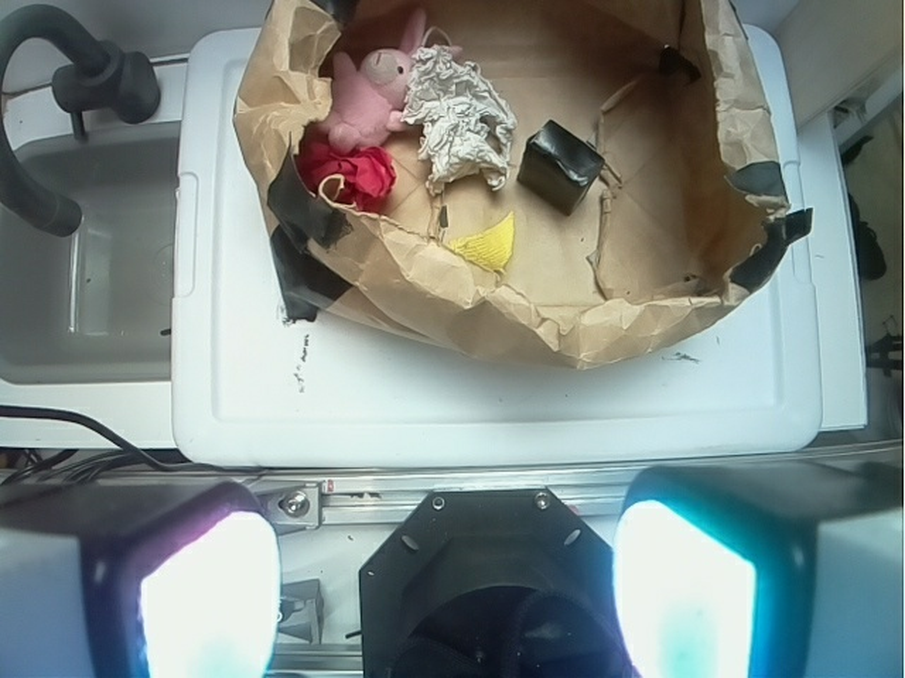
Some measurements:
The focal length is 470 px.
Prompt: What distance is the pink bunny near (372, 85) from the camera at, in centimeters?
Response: Approximately 27.2 cm.

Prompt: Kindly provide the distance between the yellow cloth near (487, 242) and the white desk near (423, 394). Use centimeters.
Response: Approximately 9.7 cm.

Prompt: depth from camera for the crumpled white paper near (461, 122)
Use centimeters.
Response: Approximately 26.6 cm.

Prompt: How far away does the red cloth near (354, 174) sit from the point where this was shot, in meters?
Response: Approximately 0.258 m.

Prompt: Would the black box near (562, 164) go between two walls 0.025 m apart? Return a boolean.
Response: False

